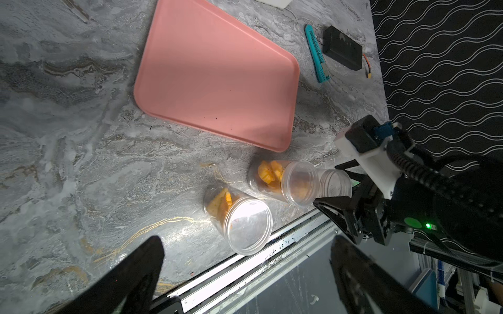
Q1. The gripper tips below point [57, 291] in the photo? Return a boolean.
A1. False.

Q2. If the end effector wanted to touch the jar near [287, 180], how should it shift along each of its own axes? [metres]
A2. 0.059 m right, 0.070 m down and 0.152 m forward.

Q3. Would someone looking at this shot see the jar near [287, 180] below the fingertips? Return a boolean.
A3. False.

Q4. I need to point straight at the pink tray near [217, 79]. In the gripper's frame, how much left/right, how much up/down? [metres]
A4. 0.055 m left and 0.049 m up.

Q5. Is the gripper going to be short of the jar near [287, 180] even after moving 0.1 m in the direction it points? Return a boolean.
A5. True

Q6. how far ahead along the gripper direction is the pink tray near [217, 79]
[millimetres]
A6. 284 mm.

